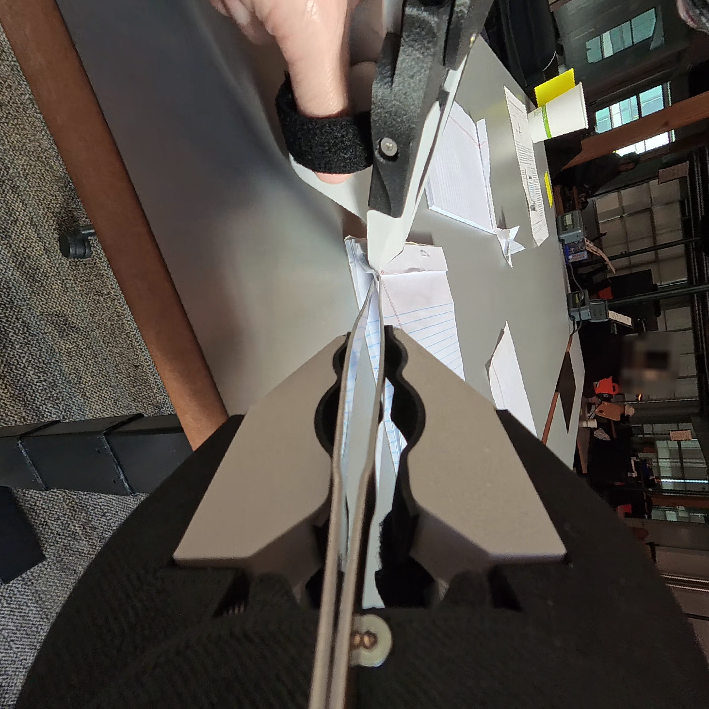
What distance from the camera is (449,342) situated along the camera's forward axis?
316 millimetres

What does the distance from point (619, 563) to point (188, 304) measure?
0.137 metres

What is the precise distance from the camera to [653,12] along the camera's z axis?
4447 millimetres

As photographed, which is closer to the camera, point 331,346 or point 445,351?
point 331,346

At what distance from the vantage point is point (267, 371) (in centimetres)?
16.2

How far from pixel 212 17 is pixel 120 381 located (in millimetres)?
1132

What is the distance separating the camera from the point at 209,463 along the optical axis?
0.082 metres

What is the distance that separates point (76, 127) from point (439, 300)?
0.237 metres

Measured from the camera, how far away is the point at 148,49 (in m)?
0.143

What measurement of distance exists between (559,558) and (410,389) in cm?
5.1

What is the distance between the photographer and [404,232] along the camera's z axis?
0.607 ft

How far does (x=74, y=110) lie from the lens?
13.2cm

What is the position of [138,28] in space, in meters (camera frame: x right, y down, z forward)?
(-0.072, -0.109, 0.141)

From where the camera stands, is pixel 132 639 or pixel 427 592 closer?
pixel 132 639

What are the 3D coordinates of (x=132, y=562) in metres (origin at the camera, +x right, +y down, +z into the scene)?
(-0.036, 0.034, 0.064)

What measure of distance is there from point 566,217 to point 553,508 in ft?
3.901

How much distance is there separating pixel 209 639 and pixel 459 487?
0.154ft

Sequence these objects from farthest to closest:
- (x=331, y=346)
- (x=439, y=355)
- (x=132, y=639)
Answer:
(x=439, y=355) > (x=331, y=346) > (x=132, y=639)

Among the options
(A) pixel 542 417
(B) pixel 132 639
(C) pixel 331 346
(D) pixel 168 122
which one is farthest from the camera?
(A) pixel 542 417

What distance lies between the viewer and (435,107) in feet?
0.459

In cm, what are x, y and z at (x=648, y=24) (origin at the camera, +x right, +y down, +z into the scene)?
(355.7, -394.0, 466.5)

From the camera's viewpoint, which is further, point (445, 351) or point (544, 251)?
point (544, 251)

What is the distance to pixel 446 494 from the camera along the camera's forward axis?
0.072 metres
